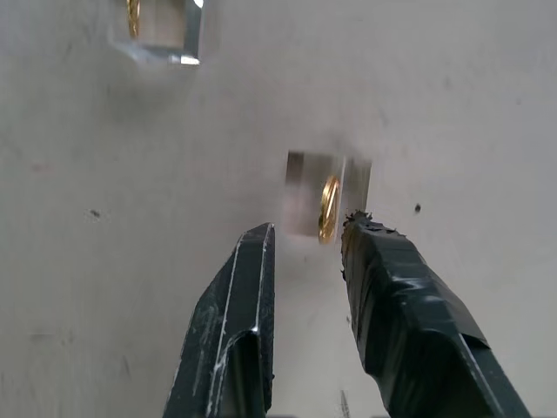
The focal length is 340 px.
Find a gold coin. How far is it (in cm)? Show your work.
Position in the image: (329, 196)
Opposite edges: (325, 243), (333, 176)
Size in the image = sqrt((333 - 325)^2 + (243 - 176)^2) = 67 px
Real size: about 2.4 cm
Distance = focal length * real size / size in the image = 340 * 2.4 / 67 = 12.2 cm
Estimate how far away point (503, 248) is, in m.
0.128
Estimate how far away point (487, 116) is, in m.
0.124
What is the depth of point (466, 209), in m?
0.127
